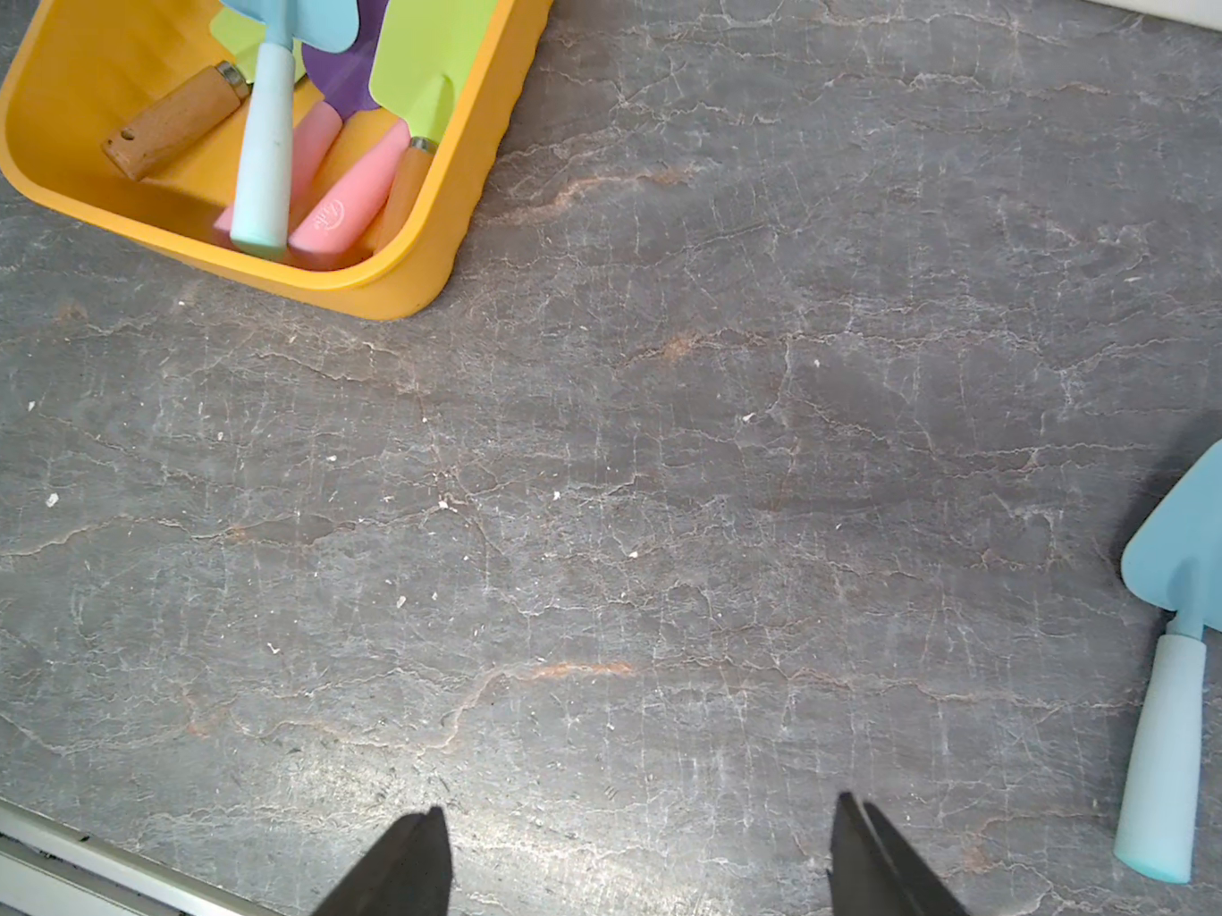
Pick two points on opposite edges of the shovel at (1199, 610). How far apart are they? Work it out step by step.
Real size ≈ 19.3 cm
Opposite edges: (1165, 881), (1221, 439)
Apparent size = sqrt((1221 - 1165)^2 + (881 - 439)^2) = 446 px
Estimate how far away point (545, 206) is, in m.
0.362
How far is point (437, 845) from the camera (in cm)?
9.4
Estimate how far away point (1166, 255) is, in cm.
33.0
